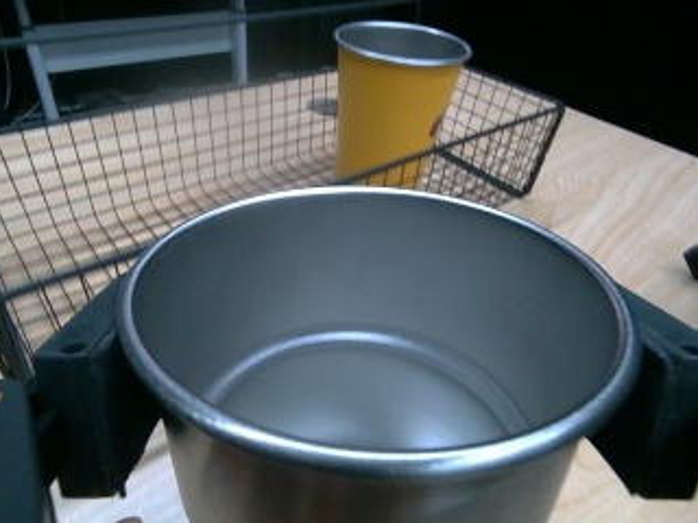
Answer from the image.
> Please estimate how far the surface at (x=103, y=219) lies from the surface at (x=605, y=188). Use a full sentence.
The 3D distance between the surface at (x=103, y=219) and the surface at (x=605, y=188) comes to 0.407 m.
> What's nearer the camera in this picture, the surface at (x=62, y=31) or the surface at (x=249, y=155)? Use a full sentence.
Looking at the surface at (x=62, y=31) and the surface at (x=249, y=155), what sits nearer the lens is the surface at (x=249, y=155).
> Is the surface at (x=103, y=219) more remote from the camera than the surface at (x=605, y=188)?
nope
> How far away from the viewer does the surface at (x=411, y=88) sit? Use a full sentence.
The surface at (x=411, y=88) has a depth from the camera of 0.277 m.
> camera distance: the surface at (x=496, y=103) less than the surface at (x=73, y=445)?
nope
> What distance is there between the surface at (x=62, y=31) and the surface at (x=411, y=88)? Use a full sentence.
The surface at (x=62, y=31) and the surface at (x=411, y=88) sit about 1.632 m from each other.
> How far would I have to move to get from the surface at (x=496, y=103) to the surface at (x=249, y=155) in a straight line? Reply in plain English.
Straight-line distance, the surface at (x=496, y=103) to the surface at (x=249, y=155): 0.311 m.
